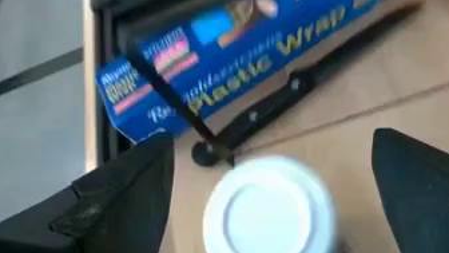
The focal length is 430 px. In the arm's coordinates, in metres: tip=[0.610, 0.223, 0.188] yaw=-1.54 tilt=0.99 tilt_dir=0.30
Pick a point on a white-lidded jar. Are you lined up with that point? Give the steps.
White-lidded jar: at (270, 208)
Where the gripper would land if lowered vertically: (314, 194)
Offset right in the image ~ -0.015 m
Offset up in the image ~ -0.003 m
Image right, in the arm's axes = (cos(yaw), sin(yaw)) = (cos(-1.54), sin(-1.54)) = (0.031, -1.000)
Image up, in the arm's axes = (-sin(yaw), cos(yaw)) = (1.000, 0.031)
Move = offset right * image right + offset up * image up = -0.015 * (0.031, -1.000) + (-0.003) * (1.000, 0.031) = (-0.003, 0.015) m
Goal = tip + move = (0.610, 0.223) + (-0.003, 0.015) = (0.607, 0.238) m
Distance to move = sqrt((-0.003)**2 + 0.015**2) = 0.015 m
Lined up (within 0.02 m)? 0.015 < 0.02, so yes
